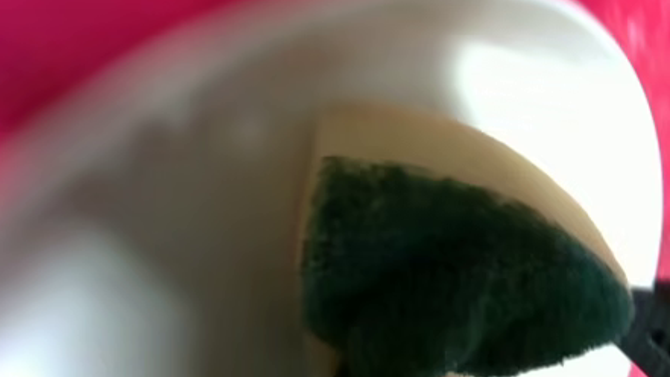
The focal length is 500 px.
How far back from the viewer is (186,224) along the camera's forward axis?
77mm

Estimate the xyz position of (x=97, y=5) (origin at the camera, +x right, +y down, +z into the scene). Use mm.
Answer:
(-29, -23, 65)

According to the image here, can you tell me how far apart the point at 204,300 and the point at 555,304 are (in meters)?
0.06

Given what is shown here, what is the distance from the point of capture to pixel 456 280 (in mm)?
77

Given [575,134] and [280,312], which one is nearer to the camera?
[280,312]

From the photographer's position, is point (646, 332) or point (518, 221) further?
point (646, 332)

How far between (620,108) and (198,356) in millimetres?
137

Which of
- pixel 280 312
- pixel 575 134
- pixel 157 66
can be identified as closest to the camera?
pixel 157 66

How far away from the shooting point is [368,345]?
7.4cm

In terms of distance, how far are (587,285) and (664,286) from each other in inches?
2.94

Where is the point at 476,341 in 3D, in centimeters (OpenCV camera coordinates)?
(2.4, 2.6, 8.1)

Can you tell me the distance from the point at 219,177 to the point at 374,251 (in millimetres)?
26

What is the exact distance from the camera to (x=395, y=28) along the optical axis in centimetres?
8.8

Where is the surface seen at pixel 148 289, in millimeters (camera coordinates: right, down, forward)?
(-28, 15, 76)

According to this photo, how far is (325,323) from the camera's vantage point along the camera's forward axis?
0.254 ft

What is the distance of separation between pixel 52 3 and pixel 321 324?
5.5 centimetres

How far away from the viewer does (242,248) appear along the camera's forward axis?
0.08 m

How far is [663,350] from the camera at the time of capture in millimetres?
133

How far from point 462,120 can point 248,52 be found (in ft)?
0.16

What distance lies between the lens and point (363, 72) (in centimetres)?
8.7

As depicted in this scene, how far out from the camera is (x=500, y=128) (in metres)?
0.11

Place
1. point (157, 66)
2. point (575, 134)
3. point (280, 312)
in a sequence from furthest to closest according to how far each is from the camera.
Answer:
1. point (575, 134)
2. point (280, 312)
3. point (157, 66)

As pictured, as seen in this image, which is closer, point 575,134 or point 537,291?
point 537,291
